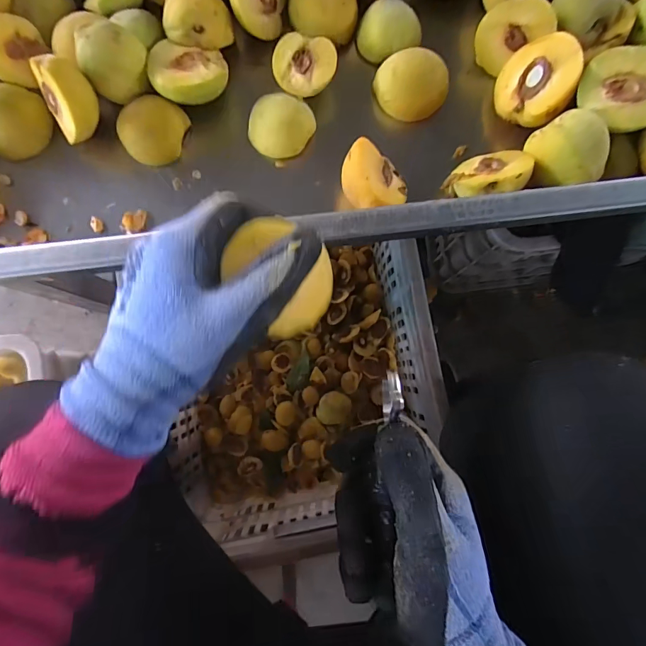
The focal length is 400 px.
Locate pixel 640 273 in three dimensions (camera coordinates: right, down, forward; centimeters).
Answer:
(44.3, -6.9, 56.2)

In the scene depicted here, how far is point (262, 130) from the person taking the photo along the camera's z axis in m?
0.342

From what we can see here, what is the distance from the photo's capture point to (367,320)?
59.7 cm

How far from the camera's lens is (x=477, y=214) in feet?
0.954

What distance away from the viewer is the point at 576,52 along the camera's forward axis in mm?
308

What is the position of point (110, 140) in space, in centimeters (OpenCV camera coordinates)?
(-18.6, -16.0, 35.3)

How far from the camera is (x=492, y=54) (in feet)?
1.144

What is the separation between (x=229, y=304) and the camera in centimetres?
18.3

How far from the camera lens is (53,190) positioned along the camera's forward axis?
0.346m

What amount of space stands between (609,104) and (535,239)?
0.184 meters

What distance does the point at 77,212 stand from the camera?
34.3cm

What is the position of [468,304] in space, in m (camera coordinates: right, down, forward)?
(0.252, -0.031, 0.696)

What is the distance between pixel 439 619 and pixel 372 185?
26.4cm

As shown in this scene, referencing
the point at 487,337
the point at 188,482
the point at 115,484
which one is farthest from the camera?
the point at 487,337

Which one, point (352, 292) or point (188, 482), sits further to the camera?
point (352, 292)

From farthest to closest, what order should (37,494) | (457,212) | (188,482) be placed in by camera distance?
(188,482) > (457,212) > (37,494)

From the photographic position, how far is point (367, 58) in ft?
1.189

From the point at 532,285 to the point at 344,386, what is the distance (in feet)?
1.297

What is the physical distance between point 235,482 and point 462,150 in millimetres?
536

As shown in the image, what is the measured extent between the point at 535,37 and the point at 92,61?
358 millimetres

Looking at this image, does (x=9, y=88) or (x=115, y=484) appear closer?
(x=115, y=484)

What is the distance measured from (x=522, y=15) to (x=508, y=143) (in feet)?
0.313

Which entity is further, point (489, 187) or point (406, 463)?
point (489, 187)
